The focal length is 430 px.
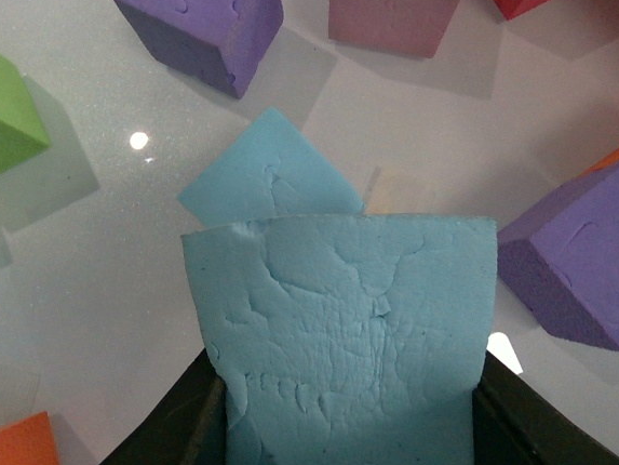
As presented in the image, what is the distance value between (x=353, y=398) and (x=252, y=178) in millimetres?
122

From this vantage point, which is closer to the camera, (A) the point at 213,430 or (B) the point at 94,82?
(A) the point at 213,430

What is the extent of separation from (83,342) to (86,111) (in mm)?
135

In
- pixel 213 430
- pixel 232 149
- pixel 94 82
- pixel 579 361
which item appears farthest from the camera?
pixel 94 82

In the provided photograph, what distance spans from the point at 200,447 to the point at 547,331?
21.4cm

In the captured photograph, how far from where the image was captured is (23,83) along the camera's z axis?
0.824ft

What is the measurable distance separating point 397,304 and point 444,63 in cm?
21.7

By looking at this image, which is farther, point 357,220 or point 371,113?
point 371,113

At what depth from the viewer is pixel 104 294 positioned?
0.239 meters

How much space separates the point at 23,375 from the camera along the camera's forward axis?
23.2 centimetres

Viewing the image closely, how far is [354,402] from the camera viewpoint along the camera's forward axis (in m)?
0.076

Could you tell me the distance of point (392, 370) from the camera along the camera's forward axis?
0.076 metres

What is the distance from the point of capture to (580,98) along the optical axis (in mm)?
247

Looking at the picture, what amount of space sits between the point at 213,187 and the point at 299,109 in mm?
93

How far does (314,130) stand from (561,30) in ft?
0.501

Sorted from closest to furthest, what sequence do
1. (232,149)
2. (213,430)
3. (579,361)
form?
(213,430), (232,149), (579,361)

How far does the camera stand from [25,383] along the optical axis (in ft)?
0.760

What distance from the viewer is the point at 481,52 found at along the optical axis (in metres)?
0.253

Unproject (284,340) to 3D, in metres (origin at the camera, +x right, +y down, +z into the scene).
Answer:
(-0.004, 0.019, 0.076)

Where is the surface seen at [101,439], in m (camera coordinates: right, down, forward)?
(-0.113, 0.112, 0.225)

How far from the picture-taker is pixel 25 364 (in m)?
0.233

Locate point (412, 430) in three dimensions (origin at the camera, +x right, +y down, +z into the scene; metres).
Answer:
(0.018, 0.035, 0.076)

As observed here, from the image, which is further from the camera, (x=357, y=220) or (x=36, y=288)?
(x=36, y=288)
